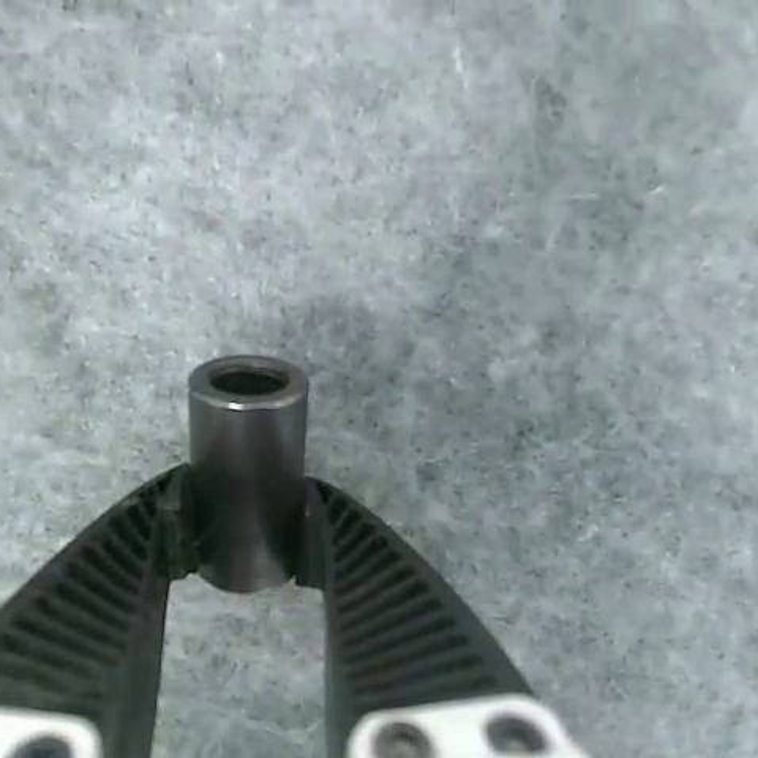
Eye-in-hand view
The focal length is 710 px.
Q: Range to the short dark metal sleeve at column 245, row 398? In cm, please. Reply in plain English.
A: The estimated depth of the short dark metal sleeve at column 245, row 398 from the camera is 11.1 centimeters.
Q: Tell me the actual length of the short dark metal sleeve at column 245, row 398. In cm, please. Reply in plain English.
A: The real-world length of the short dark metal sleeve at column 245, row 398 comes to approximately 4.1 centimeters.
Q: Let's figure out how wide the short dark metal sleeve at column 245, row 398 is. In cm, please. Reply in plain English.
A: The breadth of the short dark metal sleeve at column 245, row 398 is about 1.8 centimeters.
